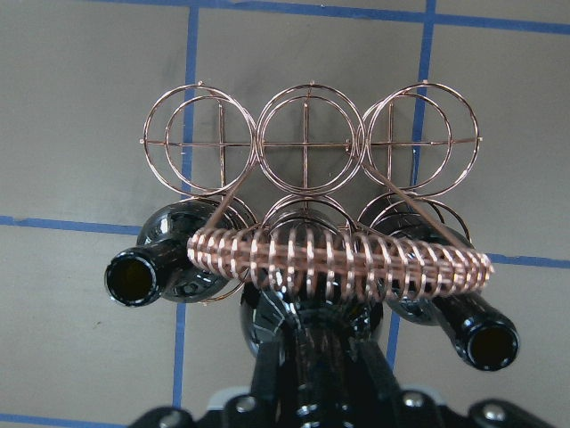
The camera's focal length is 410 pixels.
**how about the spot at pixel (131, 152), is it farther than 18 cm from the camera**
yes

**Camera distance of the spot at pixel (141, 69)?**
Maybe 42 cm.

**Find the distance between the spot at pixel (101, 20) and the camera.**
The depth is 42 cm.

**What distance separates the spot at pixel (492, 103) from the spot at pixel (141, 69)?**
My estimate is 36 cm.

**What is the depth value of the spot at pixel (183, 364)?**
Close to 47 cm.

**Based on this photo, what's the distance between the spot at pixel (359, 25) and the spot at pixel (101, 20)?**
The distance is about 26 cm.

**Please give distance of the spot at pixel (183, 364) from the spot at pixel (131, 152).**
Around 24 cm.

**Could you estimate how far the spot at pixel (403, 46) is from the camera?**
Around 41 cm.

